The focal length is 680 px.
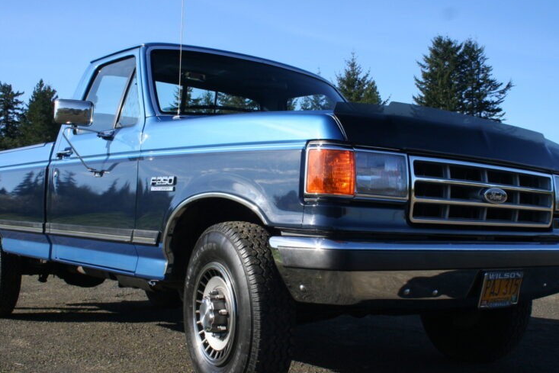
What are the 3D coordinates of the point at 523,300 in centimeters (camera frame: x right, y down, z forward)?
(129, 60, 358)

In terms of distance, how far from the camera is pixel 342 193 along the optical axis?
116 inches

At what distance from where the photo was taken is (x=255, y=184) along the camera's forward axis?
3240 millimetres

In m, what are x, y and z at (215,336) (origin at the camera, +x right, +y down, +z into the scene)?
(-0.32, 0.76, 3.42)

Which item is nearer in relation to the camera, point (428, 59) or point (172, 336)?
point (172, 336)

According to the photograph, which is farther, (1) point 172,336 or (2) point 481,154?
(1) point 172,336

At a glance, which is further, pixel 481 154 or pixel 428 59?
pixel 428 59

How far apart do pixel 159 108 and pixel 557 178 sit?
2.44 m

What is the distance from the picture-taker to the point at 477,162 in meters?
3.42

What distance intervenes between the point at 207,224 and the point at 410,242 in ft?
4.32

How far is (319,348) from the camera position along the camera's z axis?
4840 mm

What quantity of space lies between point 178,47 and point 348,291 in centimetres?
256

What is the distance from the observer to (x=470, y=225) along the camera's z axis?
132 inches

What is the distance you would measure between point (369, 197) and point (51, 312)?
435cm

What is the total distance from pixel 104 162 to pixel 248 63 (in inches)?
52.7

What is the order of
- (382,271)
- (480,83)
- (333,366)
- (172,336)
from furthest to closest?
(480,83), (172,336), (333,366), (382,271)

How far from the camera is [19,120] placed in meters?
63.6

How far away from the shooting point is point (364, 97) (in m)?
43.0

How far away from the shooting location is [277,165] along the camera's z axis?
10.3ft

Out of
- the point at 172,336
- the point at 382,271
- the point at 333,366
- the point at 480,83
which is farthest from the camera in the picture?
the point at 480,83

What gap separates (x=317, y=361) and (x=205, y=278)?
1296 millimetres

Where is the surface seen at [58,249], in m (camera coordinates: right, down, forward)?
(-1.63, 0.47, 5.01)

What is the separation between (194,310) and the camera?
11.6 ft
